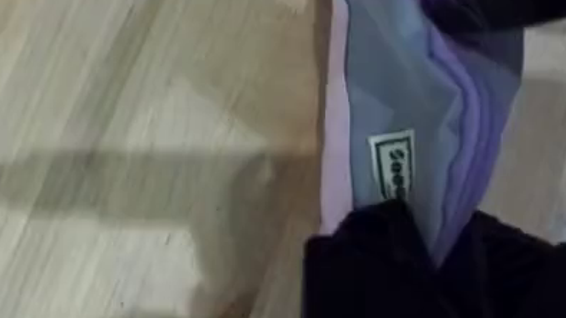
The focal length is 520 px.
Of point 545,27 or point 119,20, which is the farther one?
point 545,27

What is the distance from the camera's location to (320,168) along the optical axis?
0.256 m

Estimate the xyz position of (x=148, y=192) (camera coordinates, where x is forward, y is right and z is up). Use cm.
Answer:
(23.8, -6.1, -1.5)

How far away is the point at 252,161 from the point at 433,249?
0.350ft

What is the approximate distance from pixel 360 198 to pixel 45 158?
0.455 ft

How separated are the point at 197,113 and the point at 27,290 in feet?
0.347

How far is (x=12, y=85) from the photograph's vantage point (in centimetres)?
23.2

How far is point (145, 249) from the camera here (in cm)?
23.4

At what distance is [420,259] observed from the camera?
160 millimetres

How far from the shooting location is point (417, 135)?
0.596 ft

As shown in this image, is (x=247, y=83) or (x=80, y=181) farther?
(x=247, y=83)

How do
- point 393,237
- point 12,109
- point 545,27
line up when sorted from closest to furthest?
point 393,237 → point 12,109 → point 545,27

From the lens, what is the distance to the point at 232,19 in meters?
0.257

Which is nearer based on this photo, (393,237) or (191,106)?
(393,237)

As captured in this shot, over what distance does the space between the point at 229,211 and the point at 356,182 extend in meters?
0.072

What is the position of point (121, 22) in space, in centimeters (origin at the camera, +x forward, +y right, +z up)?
(24.6, -7.5, 6.3)

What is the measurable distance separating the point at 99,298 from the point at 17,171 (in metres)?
0.066

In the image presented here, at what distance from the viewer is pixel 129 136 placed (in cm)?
24.0

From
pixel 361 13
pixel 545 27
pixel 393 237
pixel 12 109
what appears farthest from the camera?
pixel 545 27

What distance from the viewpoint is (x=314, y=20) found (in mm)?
266

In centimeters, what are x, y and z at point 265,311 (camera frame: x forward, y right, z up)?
(24.1, -0.8, -7.1)

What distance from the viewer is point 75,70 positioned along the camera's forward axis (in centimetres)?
23.9

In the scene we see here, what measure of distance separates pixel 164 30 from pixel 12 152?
8.7 cm
